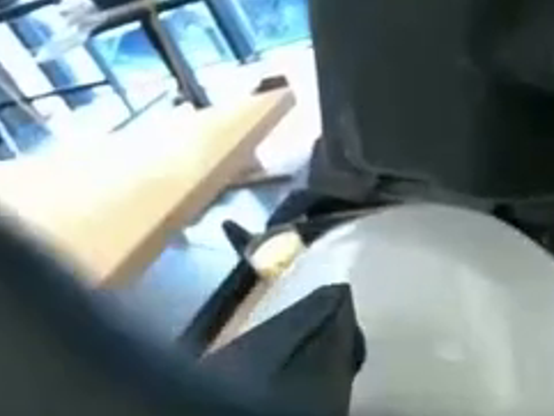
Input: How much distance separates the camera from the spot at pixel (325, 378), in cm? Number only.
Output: 8.7
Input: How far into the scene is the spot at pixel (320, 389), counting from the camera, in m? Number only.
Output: 0.085
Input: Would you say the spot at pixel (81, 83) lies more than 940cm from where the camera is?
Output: no
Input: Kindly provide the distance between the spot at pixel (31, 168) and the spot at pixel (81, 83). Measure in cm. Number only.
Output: 267.3
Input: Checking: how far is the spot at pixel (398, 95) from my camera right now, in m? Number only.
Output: 0.114
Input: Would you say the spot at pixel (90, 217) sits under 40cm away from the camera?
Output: no
